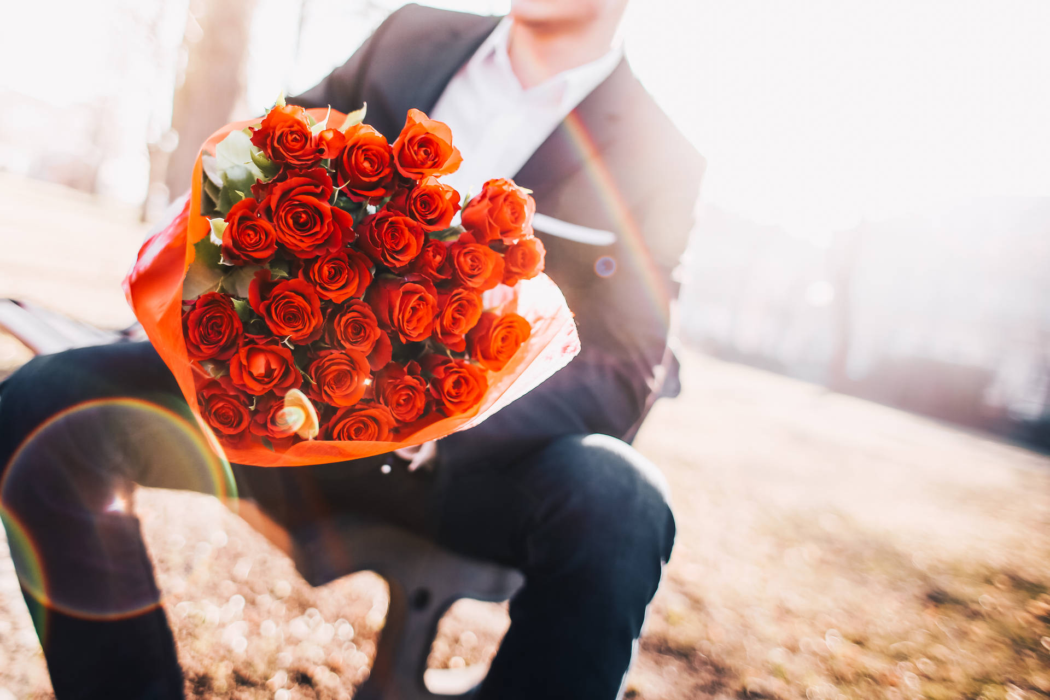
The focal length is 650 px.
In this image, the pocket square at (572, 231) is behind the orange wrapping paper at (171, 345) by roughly 11.5in.
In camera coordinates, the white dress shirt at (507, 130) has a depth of 34.1in.
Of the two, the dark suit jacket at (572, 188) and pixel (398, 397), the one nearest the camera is pixel (398, 397).
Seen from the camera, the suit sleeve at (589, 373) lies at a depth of 28.5in.
